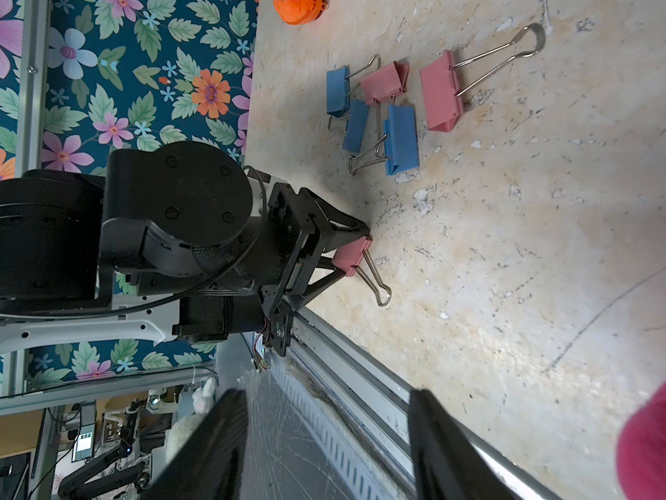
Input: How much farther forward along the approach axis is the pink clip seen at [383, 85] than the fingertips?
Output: 25.8 cm
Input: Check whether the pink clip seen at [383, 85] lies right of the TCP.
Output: yes
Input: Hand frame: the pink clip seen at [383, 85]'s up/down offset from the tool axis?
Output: up: 7.1 cm
